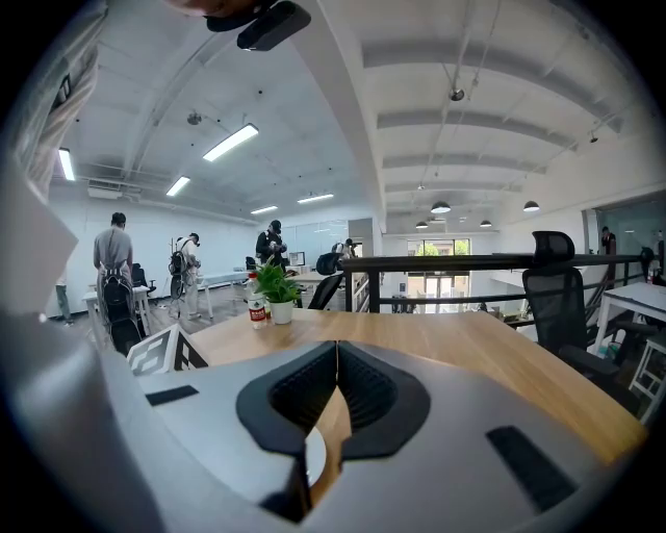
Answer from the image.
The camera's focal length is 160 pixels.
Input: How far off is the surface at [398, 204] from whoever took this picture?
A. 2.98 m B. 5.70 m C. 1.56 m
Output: B
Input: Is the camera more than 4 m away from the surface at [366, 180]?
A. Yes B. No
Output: B
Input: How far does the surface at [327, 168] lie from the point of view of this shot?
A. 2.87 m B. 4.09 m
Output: B
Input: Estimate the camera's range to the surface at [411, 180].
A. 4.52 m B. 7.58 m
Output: A
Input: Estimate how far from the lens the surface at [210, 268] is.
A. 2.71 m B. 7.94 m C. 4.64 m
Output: C
